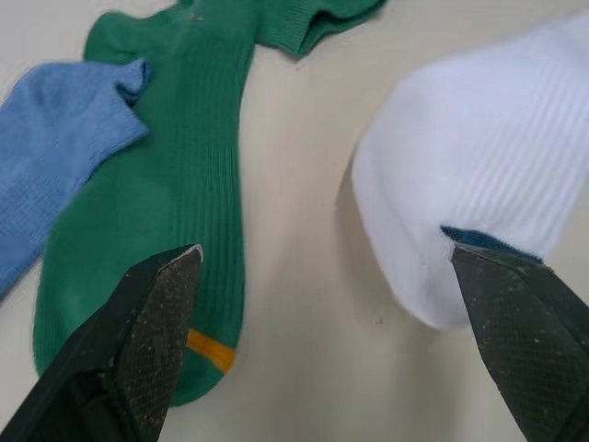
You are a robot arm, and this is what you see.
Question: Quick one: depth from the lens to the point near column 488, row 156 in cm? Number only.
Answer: 13.2

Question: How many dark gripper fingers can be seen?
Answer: There are two dark gripper fingers in view.

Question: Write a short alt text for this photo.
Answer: Socks lie on a pale surface in front of a gripper with two dark fingers.

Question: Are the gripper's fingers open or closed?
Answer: Spread open

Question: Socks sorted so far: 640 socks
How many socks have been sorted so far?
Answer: So far, 640 socks have been sorted.

